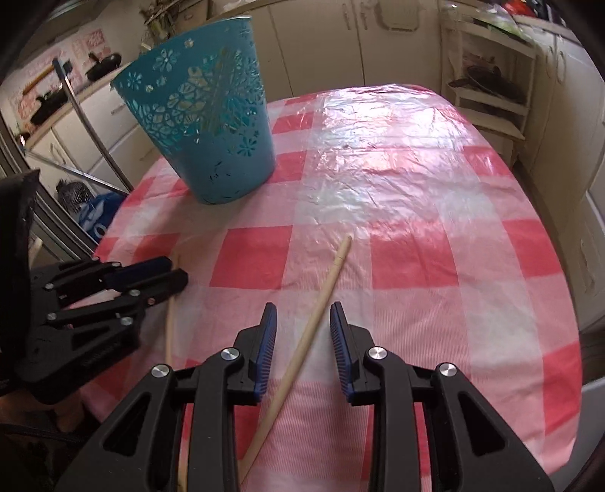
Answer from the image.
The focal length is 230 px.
less depth (the surface at (x=314, y=55) vs the surface at (x=442, y=158)):
surface at (x=442, y=158)
range to the surface at (x=256, y=67) (cm):
14
more remote of the surface at (x=338, y=64) and the surface at (x=202, y=211):
surface at (x=338, y=64)
the surface at (x=168, y=213) distance from viewpoint (cm):
23
the surface at (x=175, y=281) depth value (cm):
15
